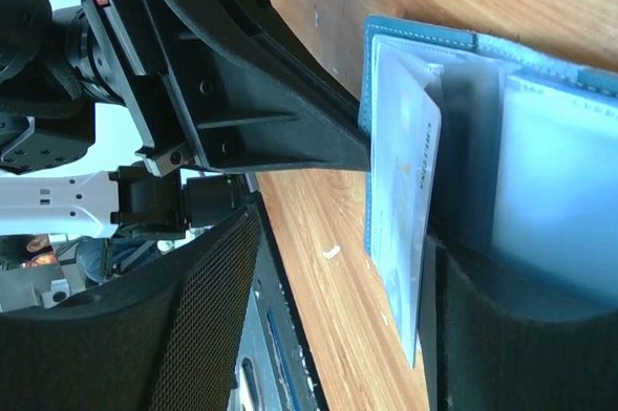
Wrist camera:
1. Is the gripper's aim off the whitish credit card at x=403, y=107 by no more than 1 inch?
no
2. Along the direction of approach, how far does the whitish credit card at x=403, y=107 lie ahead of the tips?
1.3 centimeters.
